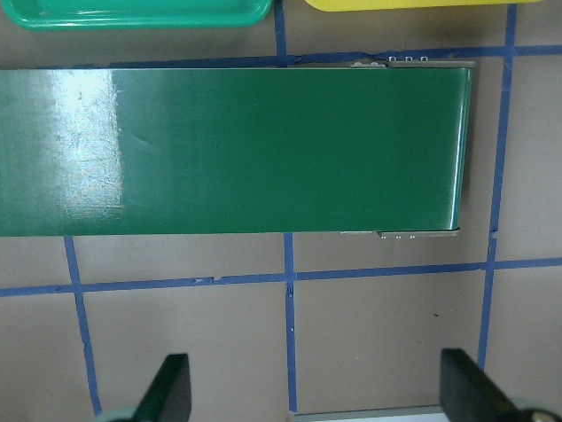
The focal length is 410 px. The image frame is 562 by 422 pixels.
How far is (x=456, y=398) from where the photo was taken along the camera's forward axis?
0.13 m

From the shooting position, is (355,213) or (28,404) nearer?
(355,213)

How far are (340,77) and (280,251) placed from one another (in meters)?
0.20

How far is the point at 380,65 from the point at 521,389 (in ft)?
1.50

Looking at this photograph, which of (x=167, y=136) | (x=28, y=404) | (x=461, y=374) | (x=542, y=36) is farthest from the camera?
(x=28, y=404)

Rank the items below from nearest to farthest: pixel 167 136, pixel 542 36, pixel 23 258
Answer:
1. pixel 167 136
2. pixel 542 36
3. pixel 23 258

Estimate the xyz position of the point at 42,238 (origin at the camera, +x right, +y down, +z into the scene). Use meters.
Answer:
(-0.267, 0.031, 0.461)

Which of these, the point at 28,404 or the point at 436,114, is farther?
the point at 28,404

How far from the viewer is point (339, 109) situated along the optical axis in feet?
1.21

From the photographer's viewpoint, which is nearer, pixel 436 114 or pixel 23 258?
pixel 436 114

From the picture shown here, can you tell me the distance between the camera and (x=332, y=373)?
20.33 inches

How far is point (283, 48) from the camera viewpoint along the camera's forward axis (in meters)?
0.42

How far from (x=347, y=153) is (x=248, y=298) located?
214 millimetres

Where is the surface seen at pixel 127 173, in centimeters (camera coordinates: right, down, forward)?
(-14.0, -3.4, 37.7)

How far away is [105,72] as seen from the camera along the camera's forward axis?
13.98 inches

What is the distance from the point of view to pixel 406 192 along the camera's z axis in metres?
0.39

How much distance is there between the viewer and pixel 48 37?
40.9 centimetres

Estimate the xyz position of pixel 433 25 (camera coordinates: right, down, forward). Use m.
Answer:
(0.155, -0.189, 0.418)

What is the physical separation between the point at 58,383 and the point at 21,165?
0.959 feet

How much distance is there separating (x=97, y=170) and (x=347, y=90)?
23.7 cm

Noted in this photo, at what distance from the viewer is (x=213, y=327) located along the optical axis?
1.625 ft

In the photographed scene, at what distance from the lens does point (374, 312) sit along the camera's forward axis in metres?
0.50

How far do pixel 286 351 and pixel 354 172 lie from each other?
0.25 m
